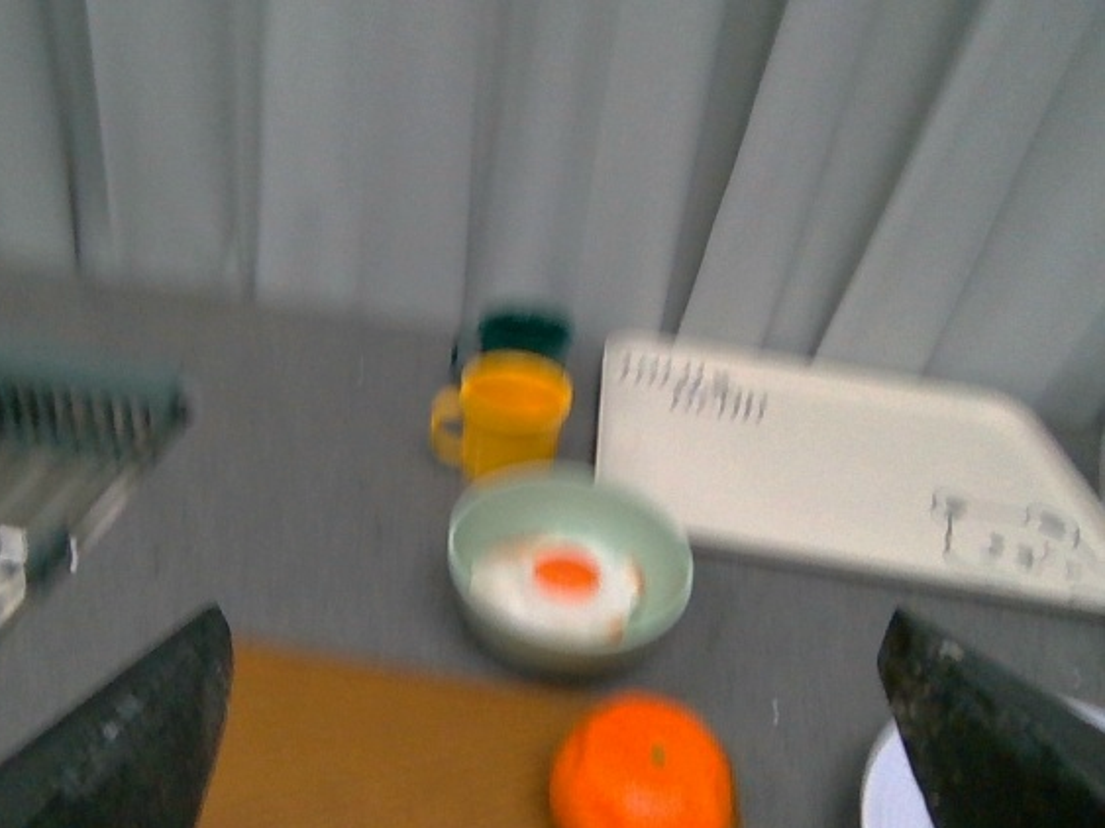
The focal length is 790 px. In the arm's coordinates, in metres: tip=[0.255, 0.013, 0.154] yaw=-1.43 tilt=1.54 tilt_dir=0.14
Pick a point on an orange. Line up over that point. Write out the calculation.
Orange: at (640, 774)
Where the gripper would land: below the image
Offset right in the image ≈ 0.071 m
Offset up in the image ≈ 0.127 m
Image right, in the arm's axes = (cos(yaw), sin(yaw)) = (cos(-1.43), sin(-1.43)) = (0.140, -0.990)
Image up, in the arm's axes = (-sin(yaw), cos(yaw)) = (0.990, 0.140)
Move = offset right × image right + offset up × image up = 0.071 × (0.140, -0.990) + 0.127 × (0.990, 0.140) = (0.136, -0.053) m
Target = tip + move = (0.255, 0.013) + (0.136, -0.053) = (0.391, -0.040) m
Distance to move = √(0.136² + (-0.053)²) = 0.146 m
Lined up to begin with (within 0.02 m)? 0.146 ≥ 0.02, so no
